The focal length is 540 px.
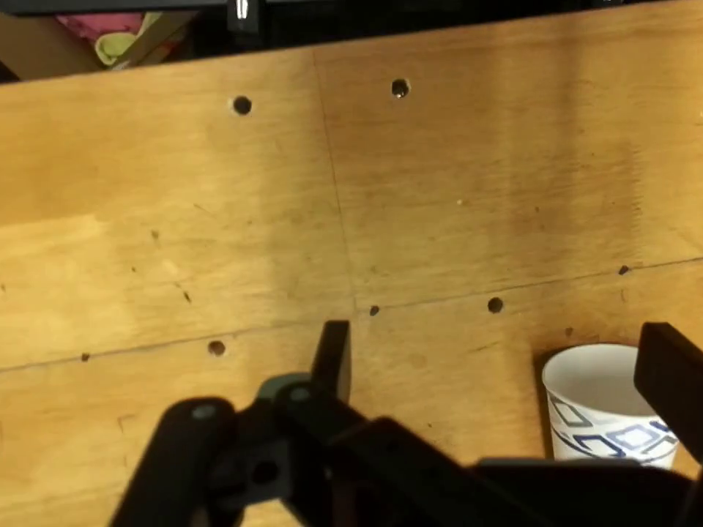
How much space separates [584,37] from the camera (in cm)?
27.1

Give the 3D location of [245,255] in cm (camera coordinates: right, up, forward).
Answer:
(-5.6, 0.4, 29.5)

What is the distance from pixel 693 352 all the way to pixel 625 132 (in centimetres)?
19.2

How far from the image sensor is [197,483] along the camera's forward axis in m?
0.090

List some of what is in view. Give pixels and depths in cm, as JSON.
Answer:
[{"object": "patterned cup", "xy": [612, 432], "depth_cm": 25.5}]

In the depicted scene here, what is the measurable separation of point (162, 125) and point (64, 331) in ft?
0.407

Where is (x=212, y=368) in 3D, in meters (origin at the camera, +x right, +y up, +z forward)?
(-0.078, -0.060, 0.311)

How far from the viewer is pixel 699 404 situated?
12.3cm

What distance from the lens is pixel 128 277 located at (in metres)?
0.297

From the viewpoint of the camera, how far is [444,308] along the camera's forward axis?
0.305 meters

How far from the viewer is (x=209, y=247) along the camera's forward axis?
29.4cm

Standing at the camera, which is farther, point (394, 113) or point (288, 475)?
point (394, 113)

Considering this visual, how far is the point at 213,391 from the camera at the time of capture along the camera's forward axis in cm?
31.4

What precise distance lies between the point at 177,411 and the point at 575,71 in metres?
0.260

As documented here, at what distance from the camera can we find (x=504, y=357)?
31.3cm

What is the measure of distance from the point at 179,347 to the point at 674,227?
289 millimetres

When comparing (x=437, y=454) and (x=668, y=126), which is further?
(x=668, y=126)

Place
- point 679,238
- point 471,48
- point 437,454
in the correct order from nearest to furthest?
1. point 437,454
2. point 471,48
3. point 679,238
